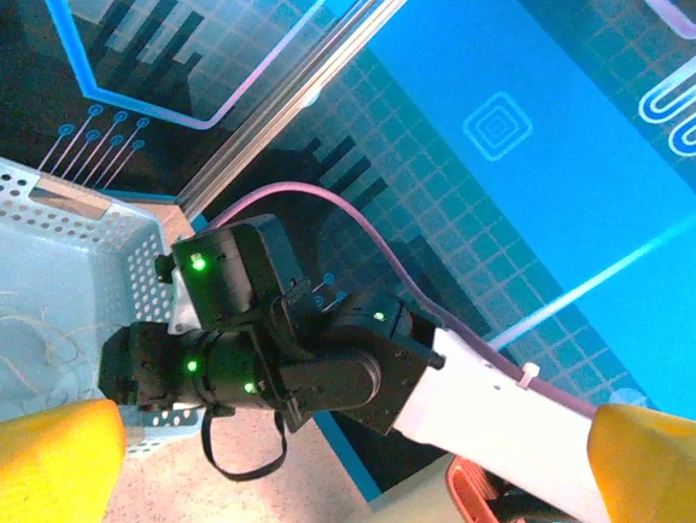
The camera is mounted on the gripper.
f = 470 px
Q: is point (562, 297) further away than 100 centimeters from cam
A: No
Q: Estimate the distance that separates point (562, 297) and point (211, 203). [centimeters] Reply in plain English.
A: The segment joining point (562, 297) and point (211, 203) has a length of 60.4 centimeters.
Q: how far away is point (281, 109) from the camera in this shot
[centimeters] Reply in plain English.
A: Relative to the camera, point (281, 109) sits at a depth of 75.3 centimeters.
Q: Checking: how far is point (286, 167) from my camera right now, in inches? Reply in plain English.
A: The z-distance from the camera to point (286, 167) is 31.1 inches.
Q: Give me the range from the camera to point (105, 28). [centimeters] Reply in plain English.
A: Point (105, 28) lies at roughly 48.9 centimeters from the camera.
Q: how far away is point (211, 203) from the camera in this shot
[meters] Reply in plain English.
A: Point (211, 203) appears at a camera distance of 0.856 meters.
